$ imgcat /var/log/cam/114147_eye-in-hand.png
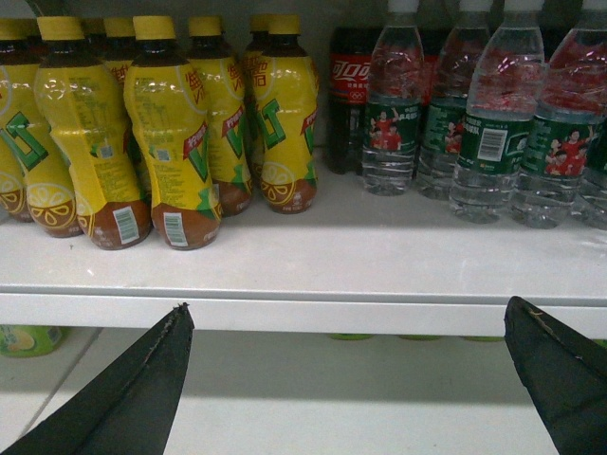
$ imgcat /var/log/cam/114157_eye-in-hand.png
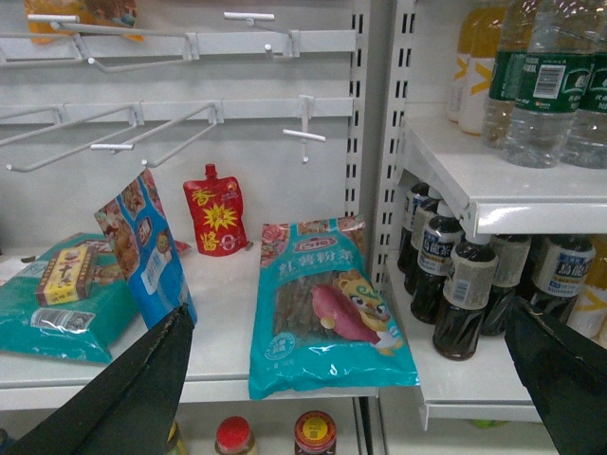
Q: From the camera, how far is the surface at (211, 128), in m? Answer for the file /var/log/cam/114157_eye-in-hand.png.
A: 0.657 m.
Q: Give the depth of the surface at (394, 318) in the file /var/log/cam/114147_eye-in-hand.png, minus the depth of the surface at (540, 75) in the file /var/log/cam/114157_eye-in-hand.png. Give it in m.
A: -0.072 m.
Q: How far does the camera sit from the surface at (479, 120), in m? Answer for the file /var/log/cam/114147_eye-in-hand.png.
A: 0.376 m.
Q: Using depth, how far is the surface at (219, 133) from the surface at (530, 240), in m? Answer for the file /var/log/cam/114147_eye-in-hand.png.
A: 0.339 m.
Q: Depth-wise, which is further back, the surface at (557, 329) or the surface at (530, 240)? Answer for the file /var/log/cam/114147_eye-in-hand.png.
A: The surface at (530, 240).
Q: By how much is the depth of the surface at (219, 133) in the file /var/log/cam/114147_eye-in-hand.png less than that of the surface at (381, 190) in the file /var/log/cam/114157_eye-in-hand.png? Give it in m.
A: 0.354 m.
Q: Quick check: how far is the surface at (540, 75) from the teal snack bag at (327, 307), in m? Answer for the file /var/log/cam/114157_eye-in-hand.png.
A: 0.366 m.
